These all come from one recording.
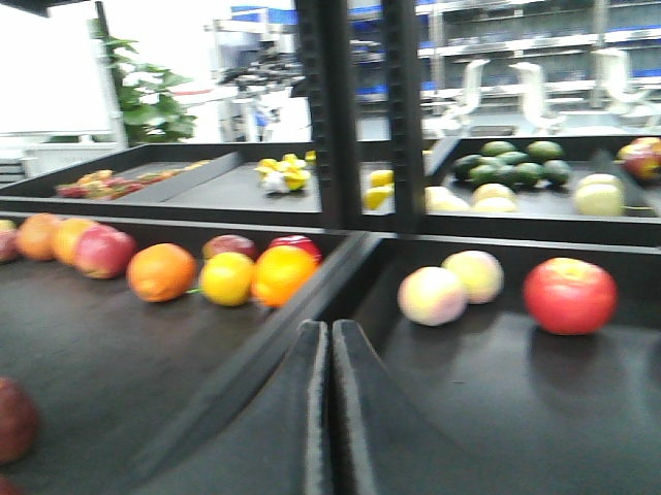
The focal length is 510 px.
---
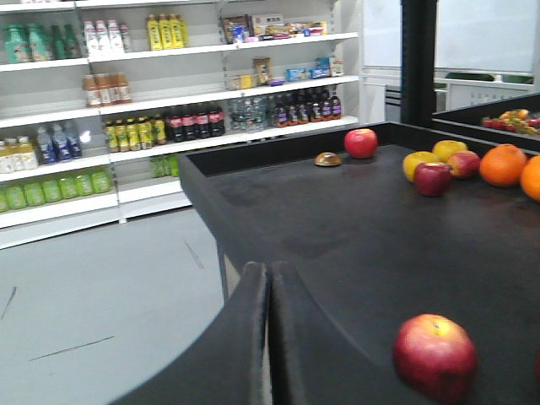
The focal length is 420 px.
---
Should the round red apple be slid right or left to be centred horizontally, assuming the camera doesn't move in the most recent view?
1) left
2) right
1) left
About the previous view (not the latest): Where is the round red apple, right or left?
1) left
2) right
1) left
